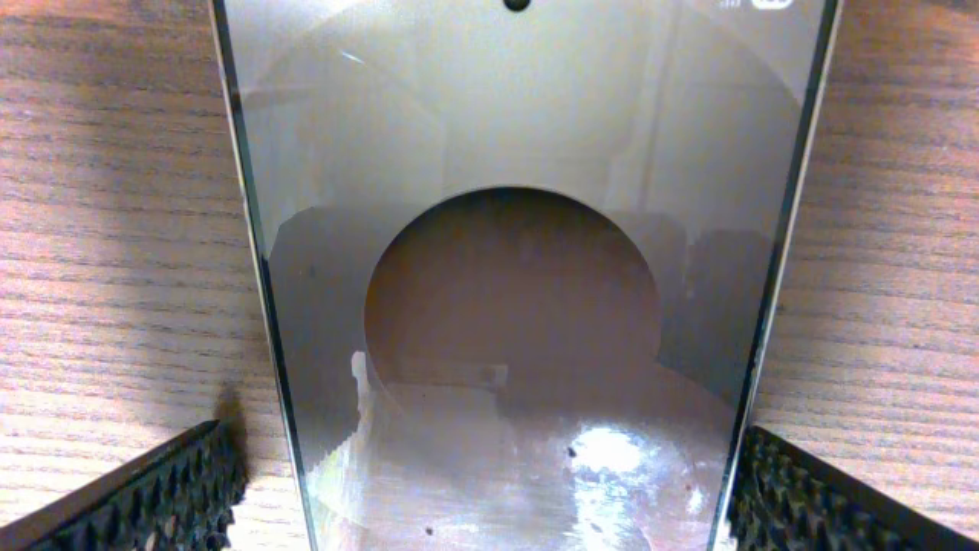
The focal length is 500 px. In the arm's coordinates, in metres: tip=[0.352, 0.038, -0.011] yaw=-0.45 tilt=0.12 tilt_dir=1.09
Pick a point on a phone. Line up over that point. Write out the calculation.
Phone: pixel (520, 230)
Spot straight below the gripper: (487, 452)
Offset right in the image: about 0.005 m
Offset up in the image: about 0.045 m
Image right, in the arm's axes = (cos(yaw), sin(yaw)) = (cos(-0.45), sin(-0.45)) = (0.900, -0.435)
Image up, in the arm's axes = (-sin(yaw), cos(yaw)) = (0.435, 0.900)
Move = offset right * image right + offset up * image up = 0.005 * (0.900, -0.435) + 0.045 * (0.435, 0.900) = (0.024, 0.038) m
Target = tip + move = (0.352, 0.038) + (0.024, 0.038) = (0.376, 0.076) m
Distance to move = sqrt(0.024^2 + 0.038^2) = 0.045 m
Lined up to begin with (within 0.02 m)? 0.045 >= 0.02, so no
